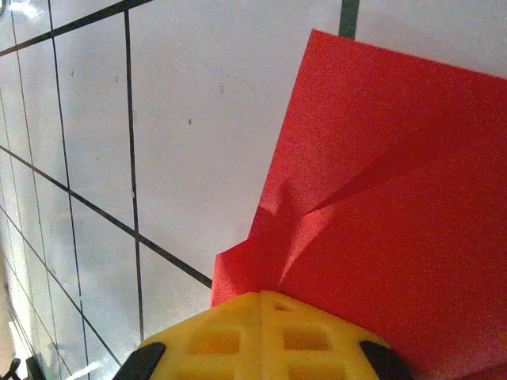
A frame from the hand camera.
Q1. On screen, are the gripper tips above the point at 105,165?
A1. No.

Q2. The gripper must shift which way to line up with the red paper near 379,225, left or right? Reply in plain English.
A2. Horizontally, the red paper near 379,225 is offset from the gripper to the right.

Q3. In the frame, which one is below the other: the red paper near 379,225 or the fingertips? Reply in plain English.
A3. The fingertips appear below the red paper near 379,225 in the frame.

